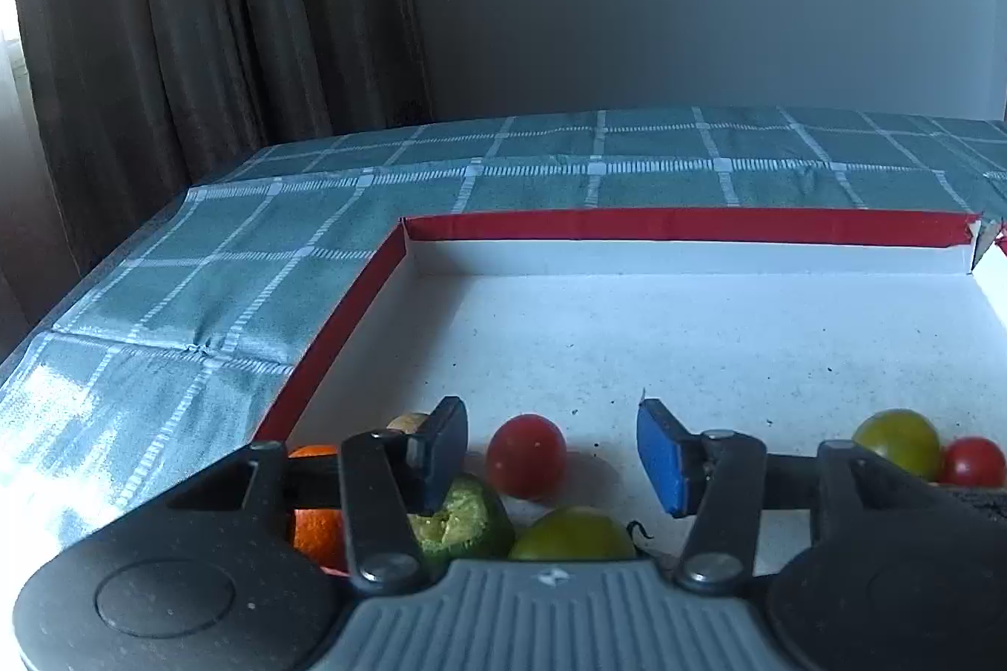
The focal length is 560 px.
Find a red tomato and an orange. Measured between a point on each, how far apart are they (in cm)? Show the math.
Red tomato: pixel (527, 451), depth ≈ 16.2 cm
Orange: pixel (317, 529), depth ≈ 13.0 cm
Offset across the image ≈ 5.9 cm
Depth offset = 16.2 - 13.0 = 3.2 cm
Distance = sqrt(offset across the image^2 + depth offset^2) = sqrt(5.9^2 + 3.2^2) = 6.7 cm
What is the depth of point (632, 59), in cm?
103.1
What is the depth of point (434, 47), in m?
1.141
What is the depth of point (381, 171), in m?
0.414
